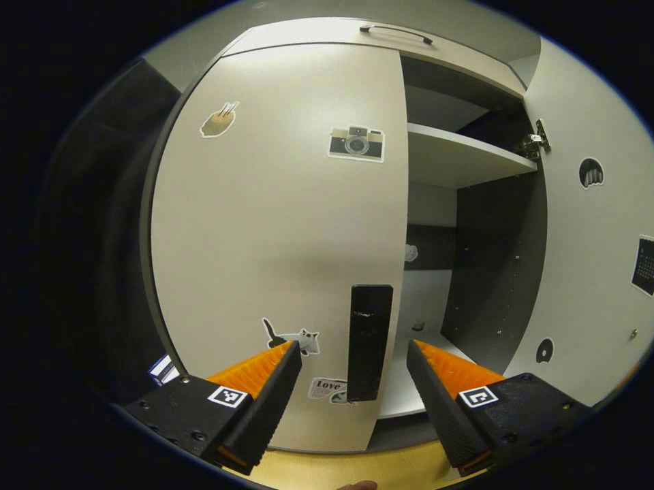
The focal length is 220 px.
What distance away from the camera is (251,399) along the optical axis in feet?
0.220

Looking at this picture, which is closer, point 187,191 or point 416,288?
point 187,191

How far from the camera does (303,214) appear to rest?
0.538 ft

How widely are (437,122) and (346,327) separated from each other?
20.05 inches

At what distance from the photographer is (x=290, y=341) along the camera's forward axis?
146 millimetres

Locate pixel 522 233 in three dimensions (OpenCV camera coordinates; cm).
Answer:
(29.3, -2.2, 23.0)

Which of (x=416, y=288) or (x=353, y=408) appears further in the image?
(x=416, y=288)

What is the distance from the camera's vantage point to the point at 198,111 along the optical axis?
0.158m

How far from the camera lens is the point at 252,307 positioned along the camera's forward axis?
0.567 feet

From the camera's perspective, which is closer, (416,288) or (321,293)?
(321,293)

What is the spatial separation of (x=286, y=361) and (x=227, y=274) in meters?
0.097

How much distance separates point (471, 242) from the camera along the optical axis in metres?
0.378

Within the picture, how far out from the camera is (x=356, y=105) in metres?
0.154

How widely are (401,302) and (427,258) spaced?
131mm

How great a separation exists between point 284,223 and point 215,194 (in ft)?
0.228

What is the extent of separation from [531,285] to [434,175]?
27.8 cm

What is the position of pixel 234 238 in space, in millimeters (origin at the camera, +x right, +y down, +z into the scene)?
(-76, -6, 167)

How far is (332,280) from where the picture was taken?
0.551 ft

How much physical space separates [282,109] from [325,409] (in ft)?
1.179

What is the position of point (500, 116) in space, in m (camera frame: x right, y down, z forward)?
(0.306, -0.277, 0.235)

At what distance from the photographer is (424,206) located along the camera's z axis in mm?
434
